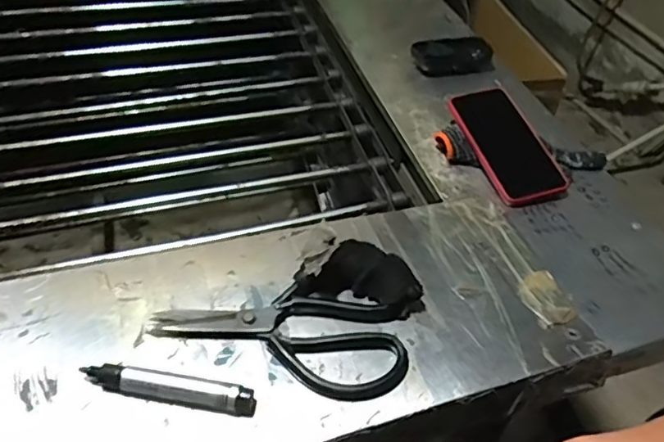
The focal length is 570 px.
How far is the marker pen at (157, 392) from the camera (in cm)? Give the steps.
Edge pixels: (79, 371), (256, 403)
Actual size across the view ~ 12.8 cm
Apparent size = sqrt((256 - 79)**2 + (403 - 371)**2) = 180 px
Distance = focal length * actual size / apparent size = 570 * 12.8 / 180 = 40.5 cm
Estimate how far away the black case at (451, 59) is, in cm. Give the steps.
Edge pixels: (413, 59), (493, 53)
Actual size across the view ~ 11.1 cm
Apparent size = sqrt((493 - 413)**2 + (59 - 53)**2) = 80 px
Distance = focal length * actual size / apparent size = 570 * 11.1 / 80 = 79.1 cm
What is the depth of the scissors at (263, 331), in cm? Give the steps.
Edge pixels: (148, 318), (408, 365)
Actual size across the view ~ 21.1 cm
Apparent size = sqrt((408 - 148)**2 + (365 - 318)**2) = 264 px
Distance = focal length * actual size / apparent size = 570 * 21.1 / 264 = 45.6 cm
